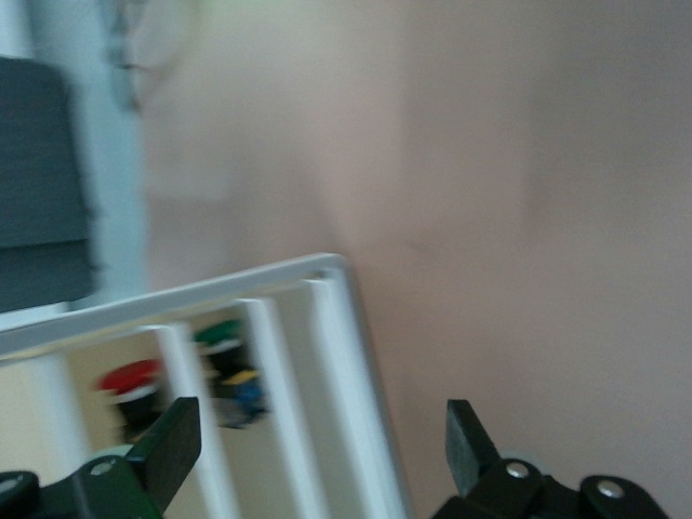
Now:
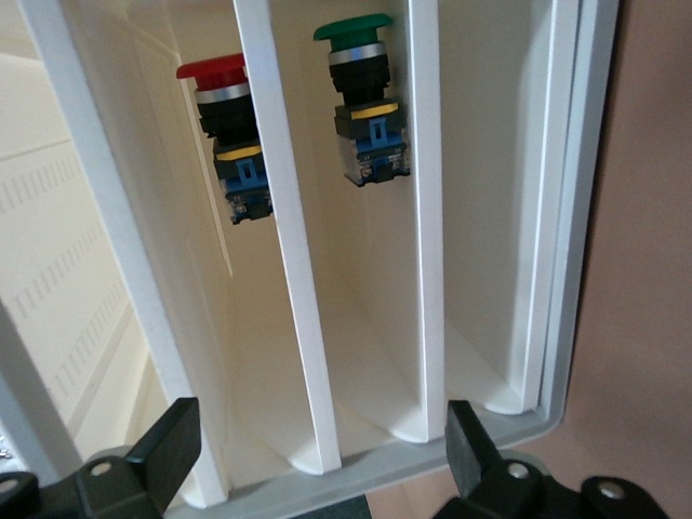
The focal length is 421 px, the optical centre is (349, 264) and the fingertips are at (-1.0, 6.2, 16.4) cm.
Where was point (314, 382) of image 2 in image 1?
out of view
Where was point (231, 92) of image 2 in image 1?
[144, 390]
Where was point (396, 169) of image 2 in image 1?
[261, 410]
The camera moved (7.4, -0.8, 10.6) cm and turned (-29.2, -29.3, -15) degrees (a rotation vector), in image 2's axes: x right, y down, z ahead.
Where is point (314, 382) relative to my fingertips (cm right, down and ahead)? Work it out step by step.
Match in image 1: out of view, so can't triangulate
Estimated depth ≈ 21.0 cm
Right of the camera = (x − centre x) × depth ÷ focal length = (314 − 349) × 21.0 ÷ 421 = -1.7 cm
Down from the camera = (y − centre y) × depth ÷ focal length = (382 − 264) × 21.0 ÷ 421 = 5.9 cm
From the fingertips = (right, down, depth) − fingertips = (-1.7, 5.9, 21.0) − (-1.0, 6.2, 16.4) = (-0.7, -0.3, 4.6) cm
Is that point where the fingertips would close? no
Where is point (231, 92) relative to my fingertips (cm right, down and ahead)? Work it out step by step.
Match in image 1: (144, 390)
Lens distortion: small
With the camera's turn undone = (144, 390) rotated by (29.2, 29.3, 15) degrees = (380, 142)
Parallax in x = 380 − 231 = 149 px
Pixels from centre = 380 − 349 = 31 px
Depth = (focal length × move right − pixels from centre × move ahead) ÷ parallax = (421 × 7.4 − 31 × 10.6) ÷ 149 = (3115.4 − 328.6) ÷ 149 = 2786.8 ÷ 149 = 18.7 cm
Right of the camera = (x − centre x) × depth ÷ focal length = (231 − 349) × 18.7 ÷ 421 = -5.2 cm
Down from the camera = (y − centre y) × depth ÷ focal length = (92 − 264) × 18.7 ÷ 421 = -7.6 cm
From the fingertips = (right, down, depth) − fingertips = (-5.2, -7.6, 18.7) − (-1.0, 6.2, 16.4) = (-4.2, -13.8, 2.3) cm
Is that point where the fingertips would close? no
